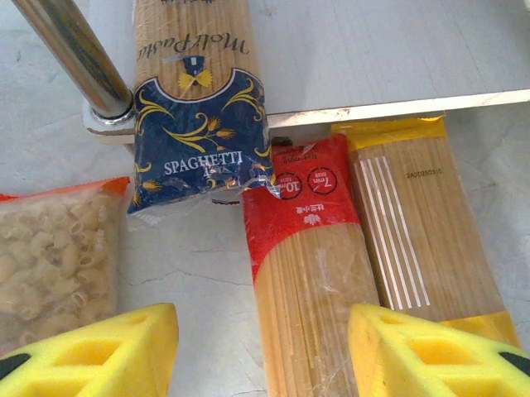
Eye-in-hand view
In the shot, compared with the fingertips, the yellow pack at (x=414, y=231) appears higher.
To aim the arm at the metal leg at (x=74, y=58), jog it 90 millimetres left and 66 millimetres up.
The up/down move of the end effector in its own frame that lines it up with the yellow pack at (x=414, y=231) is 46 millimetres down.
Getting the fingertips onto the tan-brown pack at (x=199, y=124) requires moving 32 millimetres left, 33 millimetres up and 102 millimetres forward.
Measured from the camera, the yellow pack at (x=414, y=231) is 223 millimetres away.
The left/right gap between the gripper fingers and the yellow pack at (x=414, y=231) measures 106 millimetres right.
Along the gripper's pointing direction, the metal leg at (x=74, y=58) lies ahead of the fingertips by 102 millimetres.
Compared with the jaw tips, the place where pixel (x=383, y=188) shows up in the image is higher.
